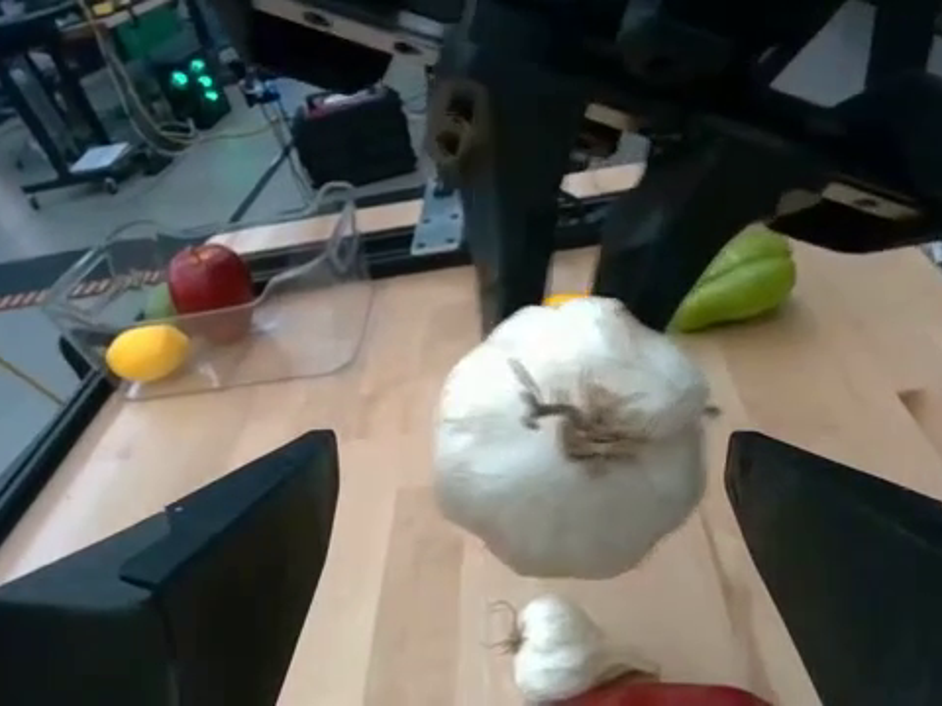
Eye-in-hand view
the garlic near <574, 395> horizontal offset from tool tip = 4 mm to the right
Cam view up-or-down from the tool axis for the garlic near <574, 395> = Up
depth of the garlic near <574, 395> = 95 mm
